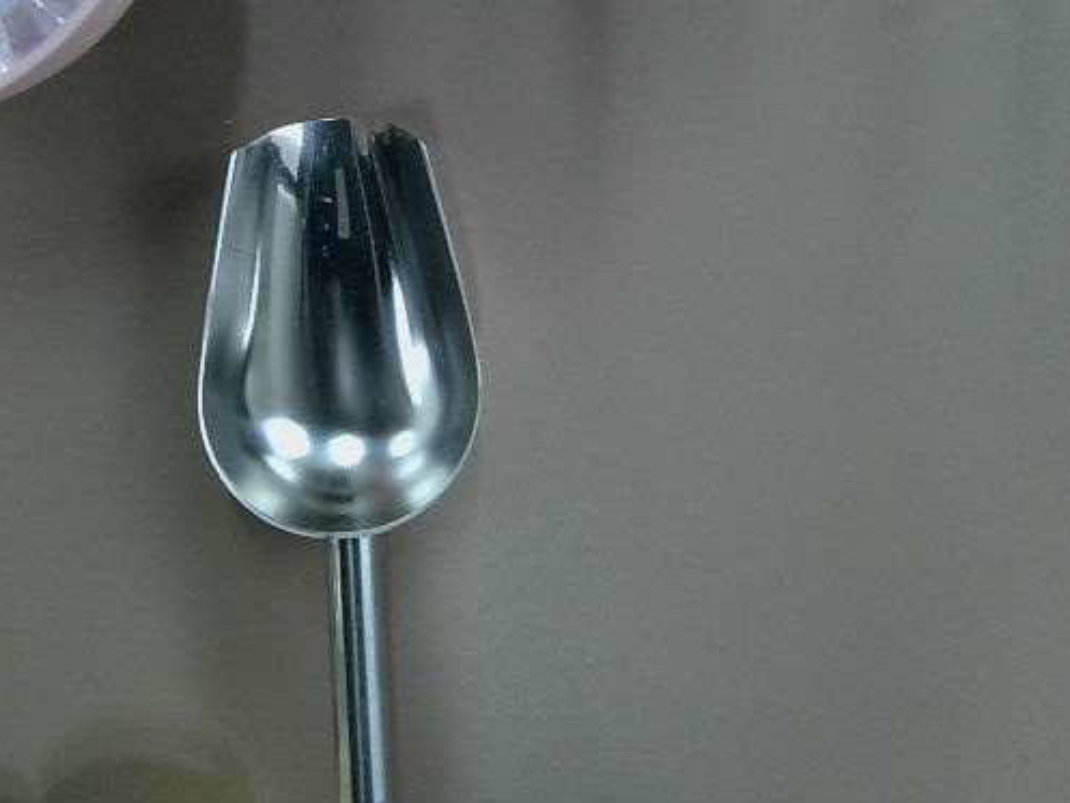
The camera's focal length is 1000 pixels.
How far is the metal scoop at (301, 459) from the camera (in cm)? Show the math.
Real span ≈ 8.3 cm
Endpoints: (210, 451), (455, 473)
Span in the image = √((455 − 210)² + (473 − 451)²) = 246 px
Distance = focal length × real span / span in the image = 1000 × 8.3 / 246 = 33.7 cm
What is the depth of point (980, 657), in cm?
38.3
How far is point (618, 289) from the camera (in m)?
0.373
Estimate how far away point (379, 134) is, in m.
0.360
